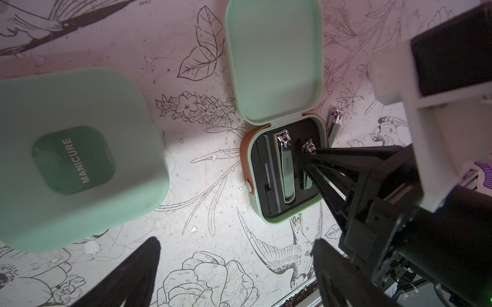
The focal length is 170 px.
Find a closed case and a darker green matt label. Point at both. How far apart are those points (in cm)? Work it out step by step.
Closed case: at (74, 213), depth ≈ 12.1 cm
Darker green matt label: at (74, 159), depth ≈ 11.8 cm
Offset in the image plane ≈ 3.6 cm
Depth offset = 12.1 − 11.8 = 0.3 cm
Total distance = √(offset in the image plane² + depth offset²) = √(3.6² + 0.3²) = 3.6 cm
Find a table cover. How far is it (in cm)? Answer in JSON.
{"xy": [186, 66], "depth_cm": 16.0}
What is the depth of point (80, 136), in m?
0.12
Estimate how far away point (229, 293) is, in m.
0.21
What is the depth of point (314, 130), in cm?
20.9
